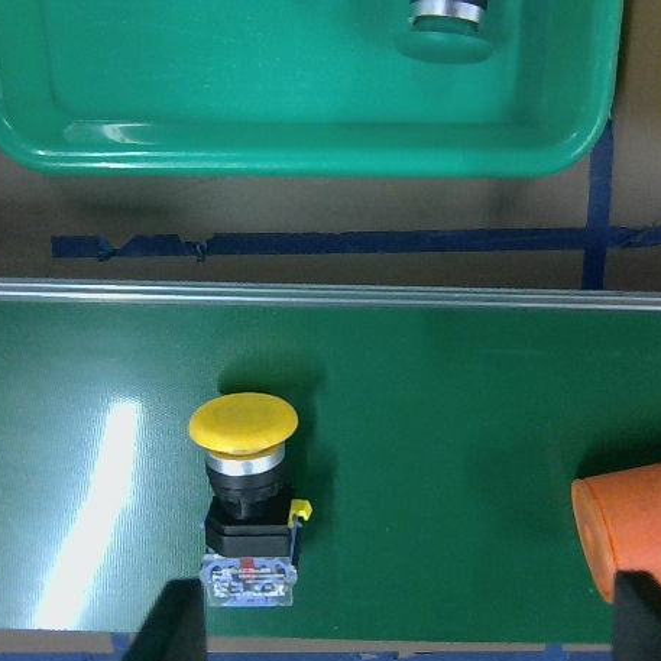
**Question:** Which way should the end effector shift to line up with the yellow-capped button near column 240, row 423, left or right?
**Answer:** left

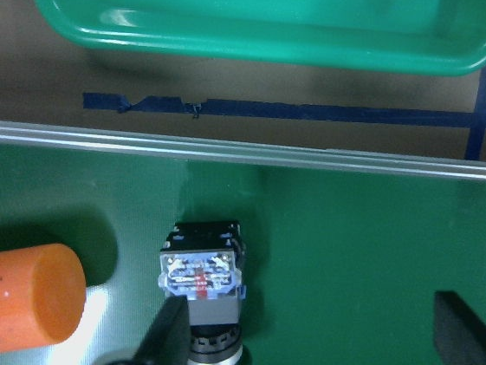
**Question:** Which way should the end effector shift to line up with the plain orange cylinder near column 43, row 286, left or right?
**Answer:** left

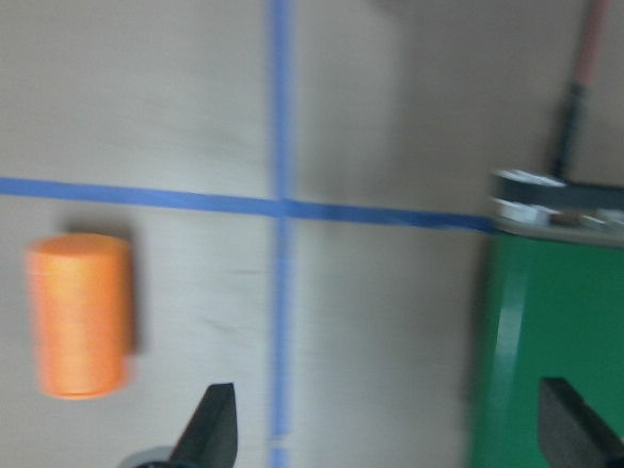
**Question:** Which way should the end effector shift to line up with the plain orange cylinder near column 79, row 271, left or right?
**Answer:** left

